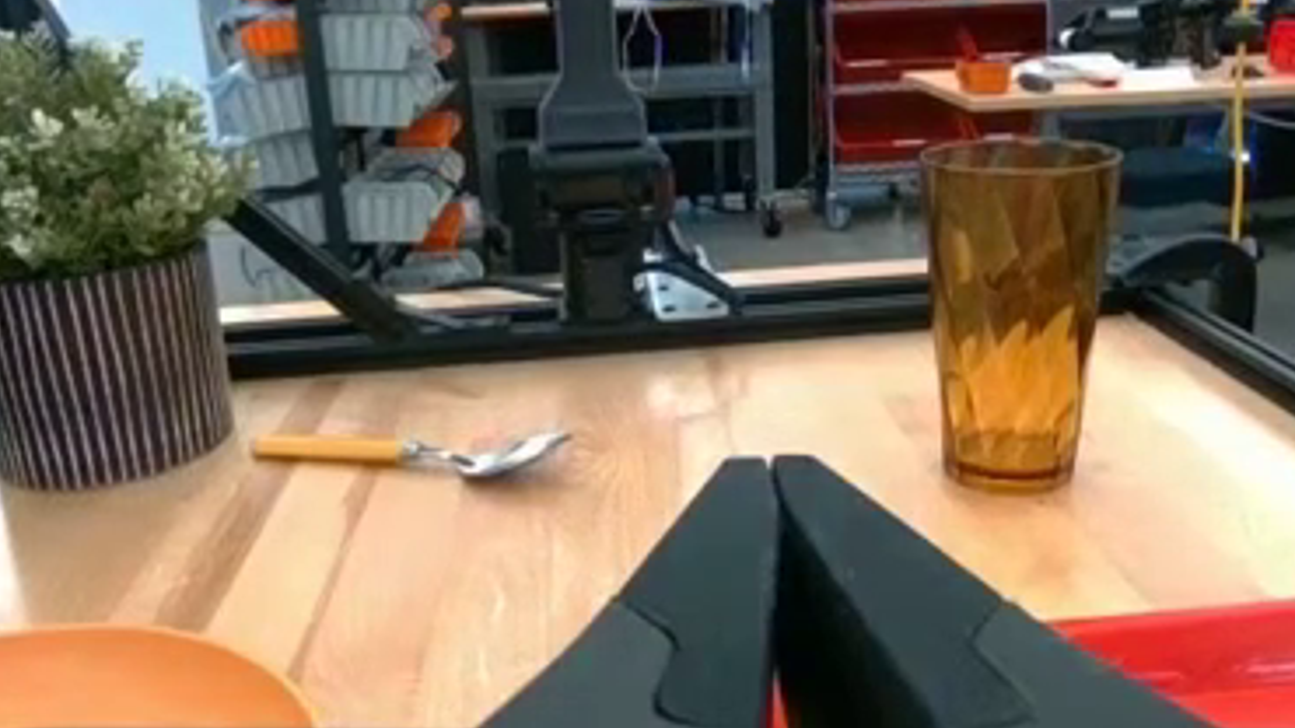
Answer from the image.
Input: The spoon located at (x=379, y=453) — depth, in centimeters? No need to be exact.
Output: The depth is 60 centimeters.
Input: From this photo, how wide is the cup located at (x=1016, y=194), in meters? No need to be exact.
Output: Best guess: 0.07 meters.
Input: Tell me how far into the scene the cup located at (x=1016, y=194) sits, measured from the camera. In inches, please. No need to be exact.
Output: Approximately 19 inches.
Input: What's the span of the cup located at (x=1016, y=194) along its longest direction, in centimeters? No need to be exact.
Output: 17 centimeters or so.
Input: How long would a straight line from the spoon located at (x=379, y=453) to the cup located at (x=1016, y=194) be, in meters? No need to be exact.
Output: 0.35 meters or so.
